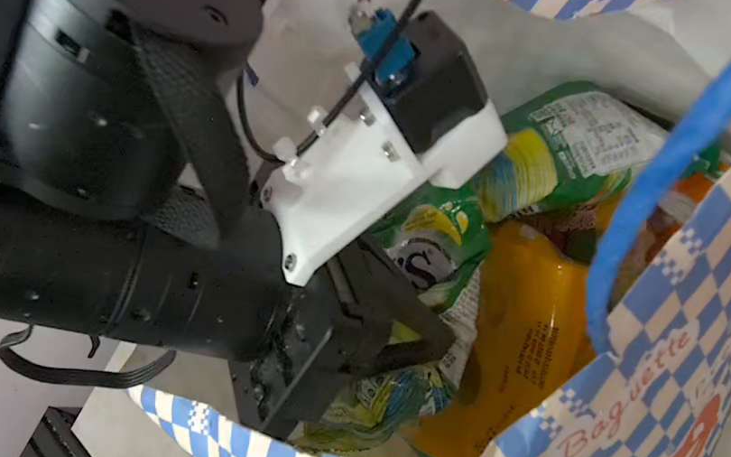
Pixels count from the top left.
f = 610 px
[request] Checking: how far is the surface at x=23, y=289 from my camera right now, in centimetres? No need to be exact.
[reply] Depth: 18 cm.
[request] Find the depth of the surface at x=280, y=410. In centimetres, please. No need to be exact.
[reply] Close to 22 cm.
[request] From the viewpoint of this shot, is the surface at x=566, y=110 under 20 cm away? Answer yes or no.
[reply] No.
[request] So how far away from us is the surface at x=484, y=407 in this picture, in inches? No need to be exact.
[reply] Its depth is about 14 in.
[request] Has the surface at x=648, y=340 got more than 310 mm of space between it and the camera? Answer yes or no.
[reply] No.
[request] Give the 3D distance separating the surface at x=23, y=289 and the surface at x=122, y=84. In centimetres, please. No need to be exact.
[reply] Around 8 cm.
